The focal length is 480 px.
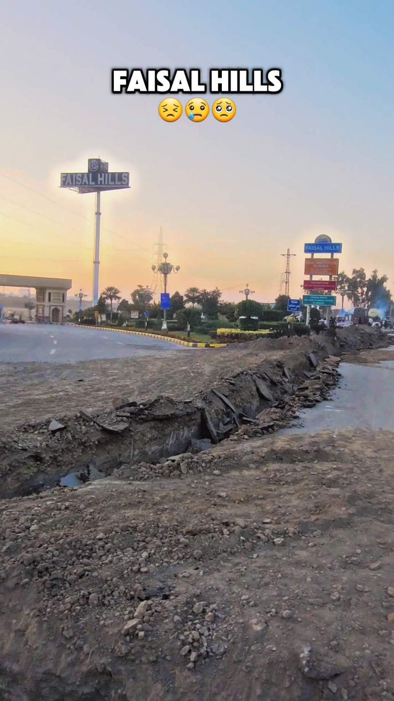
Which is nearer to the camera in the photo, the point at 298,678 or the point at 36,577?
the point at 298,678

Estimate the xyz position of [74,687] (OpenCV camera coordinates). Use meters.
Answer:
(-0.69, 1.89, 2.70)

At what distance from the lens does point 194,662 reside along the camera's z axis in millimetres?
2637

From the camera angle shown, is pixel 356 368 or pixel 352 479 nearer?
pixel 352 479

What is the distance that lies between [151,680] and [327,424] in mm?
6796

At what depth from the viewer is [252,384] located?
35.9 feet

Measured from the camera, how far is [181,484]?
5086 millimetres

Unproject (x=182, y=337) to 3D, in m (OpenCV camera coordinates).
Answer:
(-0.89, -0.79, 29.38)

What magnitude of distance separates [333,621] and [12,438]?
14.2 feet

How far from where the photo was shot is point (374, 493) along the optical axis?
16.6 ft

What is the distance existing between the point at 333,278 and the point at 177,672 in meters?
37.1

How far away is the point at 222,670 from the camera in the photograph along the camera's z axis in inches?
102

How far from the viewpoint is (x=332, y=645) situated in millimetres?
2684

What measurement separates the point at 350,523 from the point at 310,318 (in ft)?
146

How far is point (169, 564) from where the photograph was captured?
3.47 metres

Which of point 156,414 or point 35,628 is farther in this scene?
point 156,414

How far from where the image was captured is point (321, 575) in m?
3.38

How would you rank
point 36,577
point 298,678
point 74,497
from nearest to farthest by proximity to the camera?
point 298,678
point 36,577
point 74,497

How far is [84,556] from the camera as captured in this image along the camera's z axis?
137 inches

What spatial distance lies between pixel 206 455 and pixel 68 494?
1.96m

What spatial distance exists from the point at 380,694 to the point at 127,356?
50.4ft

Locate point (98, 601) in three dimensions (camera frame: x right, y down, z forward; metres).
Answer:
(-0.62, 1.59, 3.05)

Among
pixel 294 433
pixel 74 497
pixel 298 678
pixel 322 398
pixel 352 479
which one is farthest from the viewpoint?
pixel 322 398
